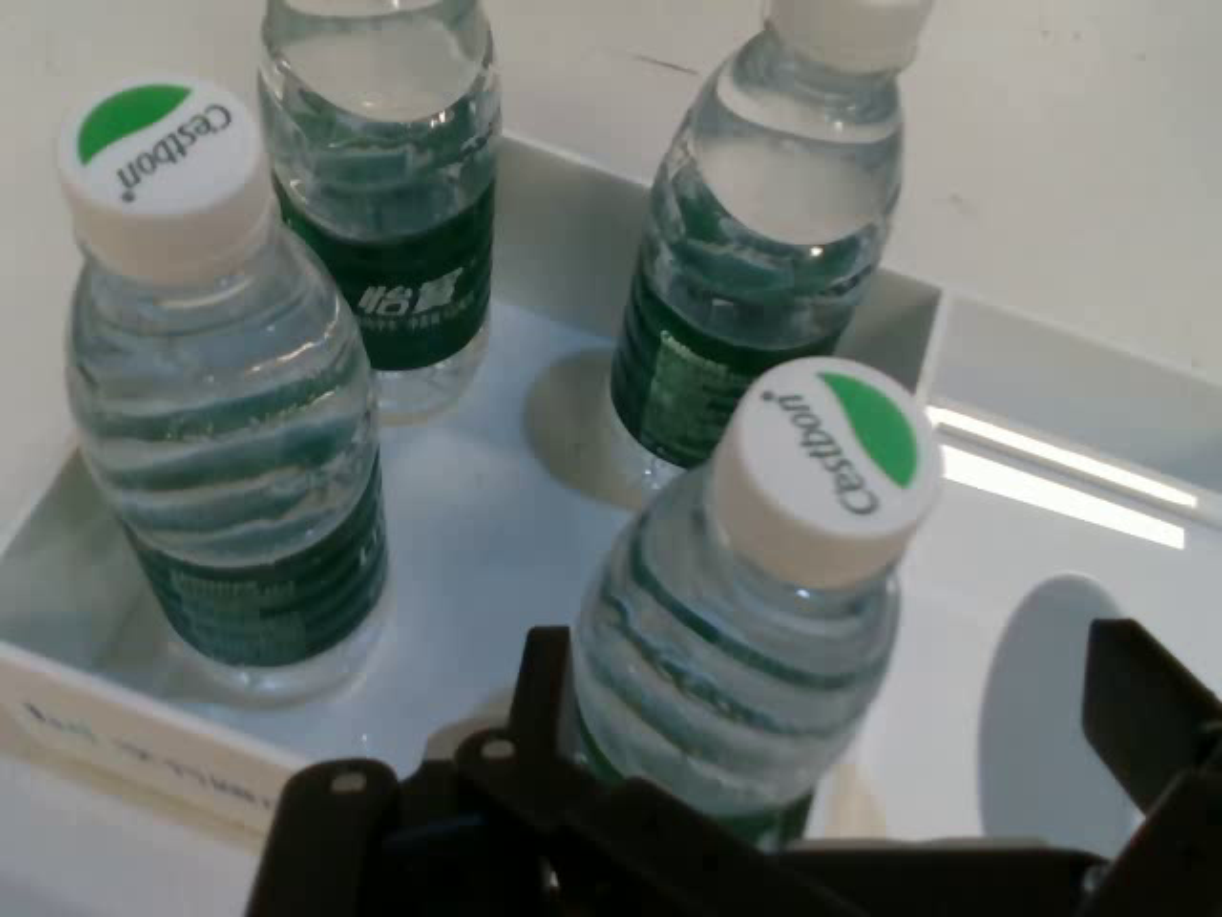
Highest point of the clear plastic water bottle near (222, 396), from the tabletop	19.1 centimetres
